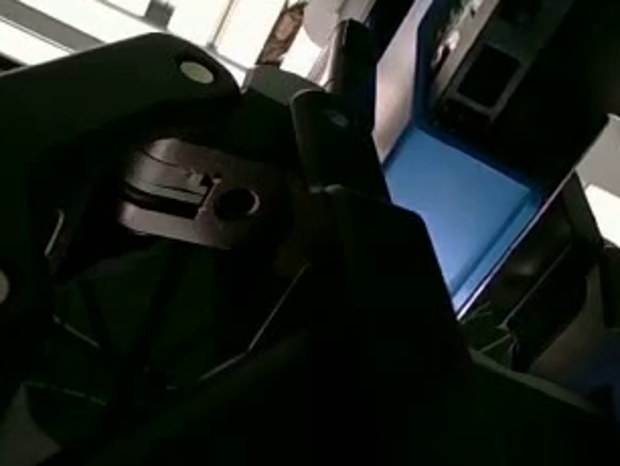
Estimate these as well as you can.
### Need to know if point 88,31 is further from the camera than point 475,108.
yep

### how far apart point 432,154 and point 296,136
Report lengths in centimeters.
2.0 cm

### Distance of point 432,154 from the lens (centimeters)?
10.9 cm

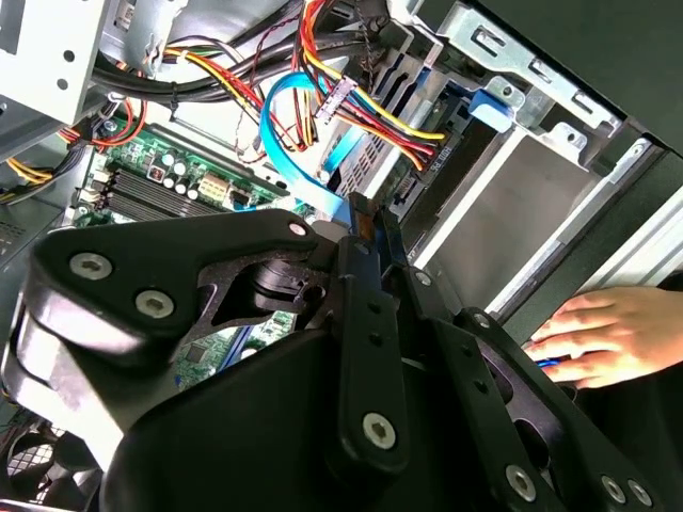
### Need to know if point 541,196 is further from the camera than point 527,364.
yep

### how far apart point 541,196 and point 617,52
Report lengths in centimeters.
9.6 cm

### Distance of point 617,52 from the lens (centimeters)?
14.3 cm

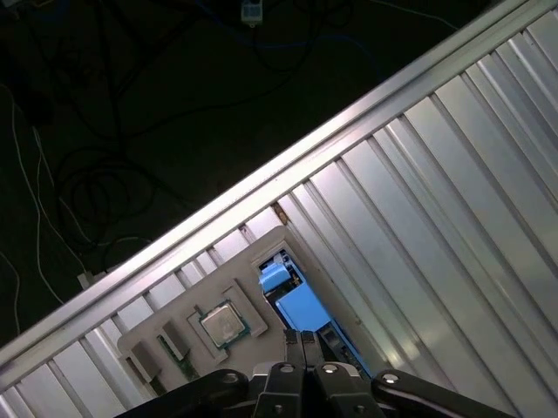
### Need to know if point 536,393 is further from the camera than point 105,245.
nope

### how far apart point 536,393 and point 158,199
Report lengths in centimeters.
109.3 cm

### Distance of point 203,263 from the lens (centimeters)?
34.8 cm

